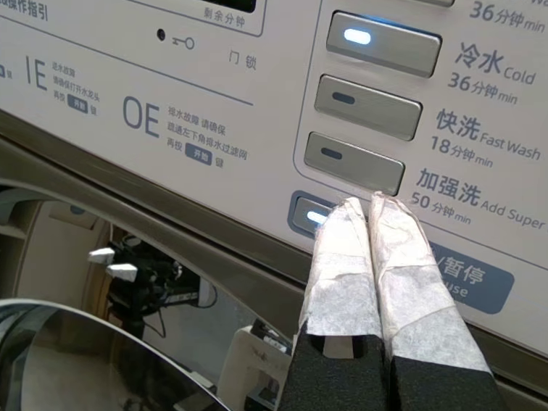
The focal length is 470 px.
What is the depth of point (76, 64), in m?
0.165
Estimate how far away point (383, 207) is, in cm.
12.4
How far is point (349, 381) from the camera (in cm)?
7.6
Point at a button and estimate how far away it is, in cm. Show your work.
Position in the image: (399, 48)
Opposite edges: (329, 31), (436, 58)
Span in the image = sqrt((436 - 329)^2 + (58 - 31)^2) = 110 px
Physical span ≈ 2.9 cm
Depth = focal length * physical span / span in the image = 470 * 2.9 / 110 = 12.4 cm
